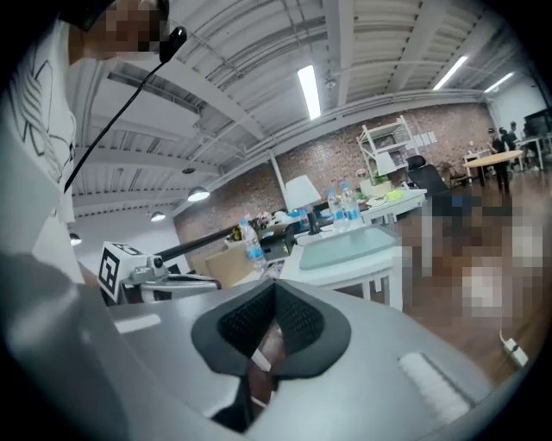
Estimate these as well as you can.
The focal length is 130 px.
Looking at this photo, what's the depth of the point at 209,229, in m? Return JSON. -> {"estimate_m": 4.40}
Could you check which is nearer to the camera, the point at 157,189 or the point at 187,193? Return JSON. -> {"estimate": "point at 157,189"}
Work out which of the point at 352,132 and the point at 326,222 is closer to the camera. Return JSON. -> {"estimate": "point at 326,222"}
How far does the camera sit from the point at 317,164, in m? Return JSON. -> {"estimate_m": 2.93}
Taking depth into account, what's the distance between the point at 187,193 and the point at 333,125, in m? Return JSON. -> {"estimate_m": 5.21}
From the camera, how far is the point at 333,125, in m? Return JSON. -> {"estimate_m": 2.63}
How far off is the point at 209,229 from the point at 352,132, in m? Return JSON. -> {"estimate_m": 5.26}
